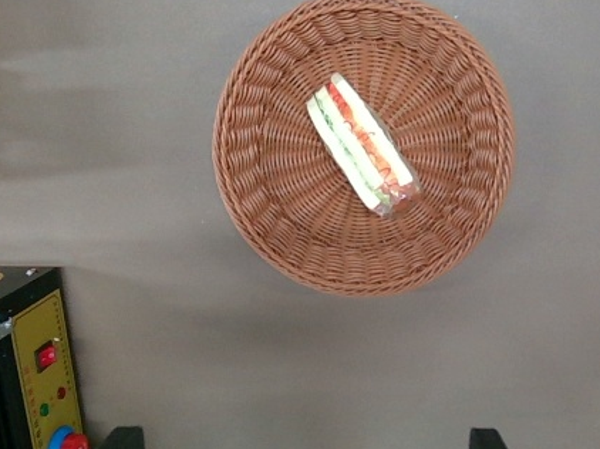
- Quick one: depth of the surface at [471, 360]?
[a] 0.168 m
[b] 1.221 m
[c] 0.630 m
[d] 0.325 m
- [c] 0.630 m
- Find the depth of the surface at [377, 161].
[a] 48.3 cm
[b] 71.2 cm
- [a] 48.3 cm
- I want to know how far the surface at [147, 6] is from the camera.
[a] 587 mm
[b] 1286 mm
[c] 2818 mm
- [a] 587 mm
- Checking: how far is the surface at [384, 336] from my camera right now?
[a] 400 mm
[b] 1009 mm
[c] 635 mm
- [c] 635 mm
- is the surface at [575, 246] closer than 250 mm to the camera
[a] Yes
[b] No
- [b] No
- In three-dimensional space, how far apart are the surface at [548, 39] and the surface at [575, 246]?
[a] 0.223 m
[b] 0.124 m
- [a] 0.223 m
